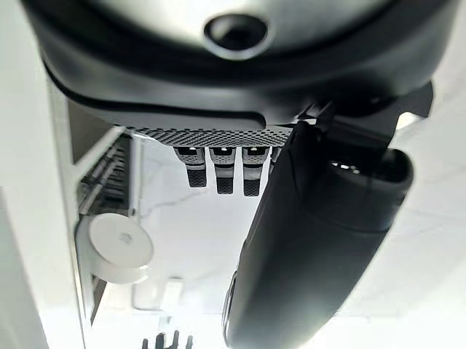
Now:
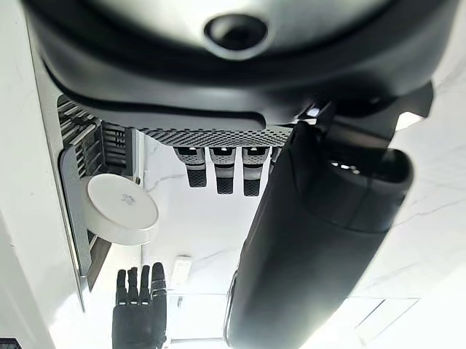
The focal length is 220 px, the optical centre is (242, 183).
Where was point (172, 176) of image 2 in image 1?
[166, 203]
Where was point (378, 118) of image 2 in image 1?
on the gripper
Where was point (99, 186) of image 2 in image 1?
[100, 228]
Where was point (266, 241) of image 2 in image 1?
on the gripper
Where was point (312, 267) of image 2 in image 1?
on the gripper
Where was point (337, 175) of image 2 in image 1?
on the gripper
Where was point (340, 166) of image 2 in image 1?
on the gripper
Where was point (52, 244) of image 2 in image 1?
[66, 307]
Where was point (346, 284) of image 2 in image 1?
on the gripper
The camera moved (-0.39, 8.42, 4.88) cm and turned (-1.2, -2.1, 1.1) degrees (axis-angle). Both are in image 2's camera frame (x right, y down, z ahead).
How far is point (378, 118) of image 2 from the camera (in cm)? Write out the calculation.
Match in image 1: it moves with the camera, so can't triangulate
Depth ≈ 5.8 cm
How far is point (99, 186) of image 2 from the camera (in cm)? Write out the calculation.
Match in image 1: (100, 228)
Lens distortion: small
Corrected for the turn = (100, 228) rotated by (1.2, 2.1, -1.1) degrees = (113, 225)
Disparity in y = 225 − 186 = 39 px
Pixels from centre = 225 − 183 = 42 px
Depth = (focal length × move down − pixels from centre × move ahead) ÷ disparity = (220 × 8.42 − 42 × 4.88) ÷ 39 = (1852.4 − 204.96) ÷ 39 = 1647.44 ÷ 39 = 42.2 cm
